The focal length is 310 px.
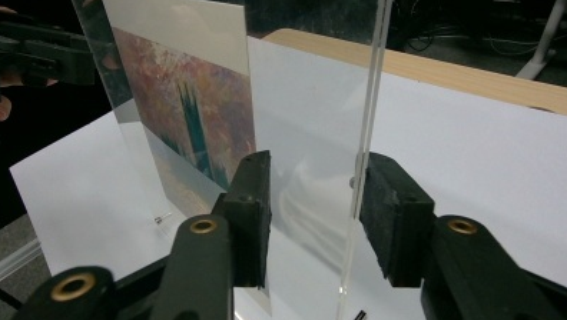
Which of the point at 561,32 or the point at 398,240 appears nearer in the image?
the point at 398,240

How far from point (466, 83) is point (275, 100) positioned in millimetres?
468

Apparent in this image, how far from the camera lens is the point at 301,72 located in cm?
8.5

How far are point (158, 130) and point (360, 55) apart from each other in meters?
0.180

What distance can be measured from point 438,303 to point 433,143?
33.0 centimetres

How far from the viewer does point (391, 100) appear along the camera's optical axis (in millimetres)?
431

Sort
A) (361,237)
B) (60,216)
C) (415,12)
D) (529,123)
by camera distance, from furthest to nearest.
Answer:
1. (415,12)
2. (60,216)
3. (529,123)
4. (361,237)

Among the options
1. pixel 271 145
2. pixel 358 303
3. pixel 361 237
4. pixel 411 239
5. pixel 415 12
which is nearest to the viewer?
pixel 411 239

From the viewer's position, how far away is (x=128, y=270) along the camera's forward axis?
0.316 metres

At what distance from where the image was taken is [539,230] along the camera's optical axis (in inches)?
10.42

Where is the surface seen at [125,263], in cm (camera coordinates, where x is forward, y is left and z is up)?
(32.4, 16.3, -10.7)

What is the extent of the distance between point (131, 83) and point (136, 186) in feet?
0.742

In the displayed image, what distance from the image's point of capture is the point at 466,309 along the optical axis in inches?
2.04

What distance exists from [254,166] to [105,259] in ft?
1.034

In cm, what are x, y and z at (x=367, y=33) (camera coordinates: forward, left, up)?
(6.7, -1.8, 2.8)

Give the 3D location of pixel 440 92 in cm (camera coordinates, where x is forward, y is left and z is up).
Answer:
(42.3, -21.6, 9.4)

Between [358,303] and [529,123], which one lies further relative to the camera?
[529,123]

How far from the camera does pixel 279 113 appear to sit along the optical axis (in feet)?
0.319

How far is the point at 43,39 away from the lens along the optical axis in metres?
0.250

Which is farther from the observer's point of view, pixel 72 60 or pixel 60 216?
pixel 60 216

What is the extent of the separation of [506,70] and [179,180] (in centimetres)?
178.2

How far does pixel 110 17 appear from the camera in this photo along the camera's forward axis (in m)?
0.196

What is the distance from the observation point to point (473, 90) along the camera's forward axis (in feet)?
1.466
